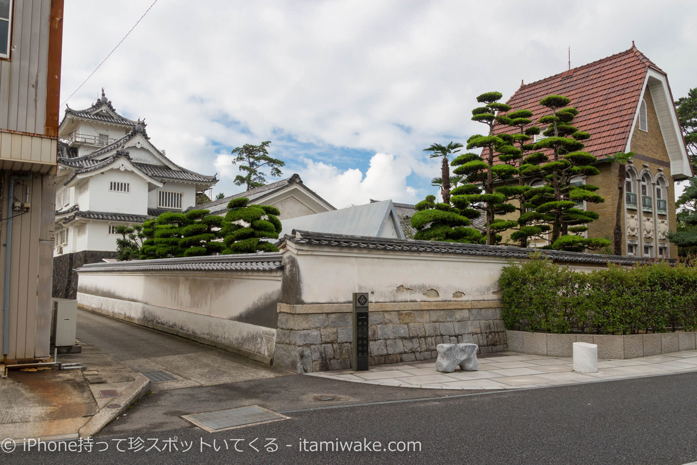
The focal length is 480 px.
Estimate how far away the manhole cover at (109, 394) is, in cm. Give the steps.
Edges: (99, 394), (119, 393)
Actual size ~ 27.7 cm
Size in pixels = sqrt((119 - 99)**2 + (394 - 393)**2) = 20 px
Distance = focal length * actual size / size in pixels = 480 * 27.7 / 20 = 664.8 cm
